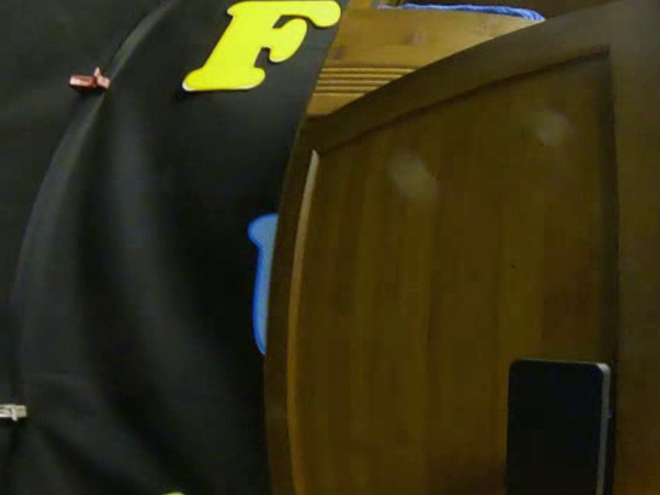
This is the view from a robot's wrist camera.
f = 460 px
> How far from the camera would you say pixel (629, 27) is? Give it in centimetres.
Roughly 13.6 centimetres
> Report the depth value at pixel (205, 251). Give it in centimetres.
Roughly 79.3 centimetres
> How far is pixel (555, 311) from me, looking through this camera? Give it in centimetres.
Roughly 13.6 centimetres
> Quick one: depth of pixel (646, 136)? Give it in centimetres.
Roughly 12.2 centimetres
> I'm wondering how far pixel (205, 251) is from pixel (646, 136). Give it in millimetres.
Roughly 748 millimetres
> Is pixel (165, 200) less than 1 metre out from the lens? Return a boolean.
True
